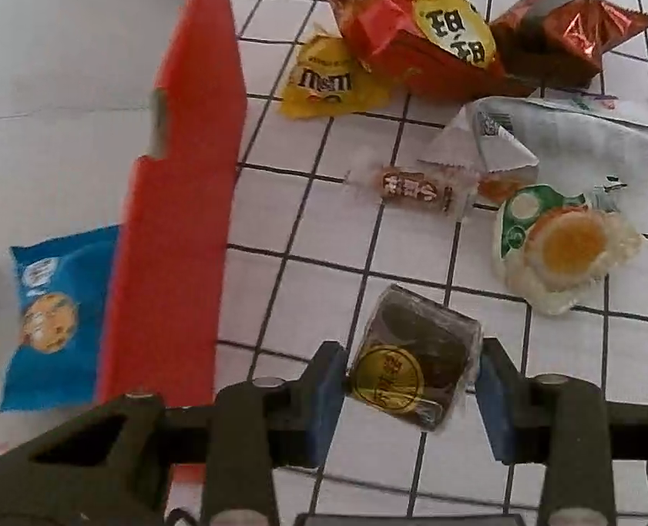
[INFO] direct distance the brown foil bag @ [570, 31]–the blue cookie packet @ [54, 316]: 0.290 m
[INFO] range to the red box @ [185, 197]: 0.209 m
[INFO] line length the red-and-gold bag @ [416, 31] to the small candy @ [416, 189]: 0.075 m
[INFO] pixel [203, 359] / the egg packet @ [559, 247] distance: 0.156 m
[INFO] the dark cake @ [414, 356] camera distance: 0.145 m
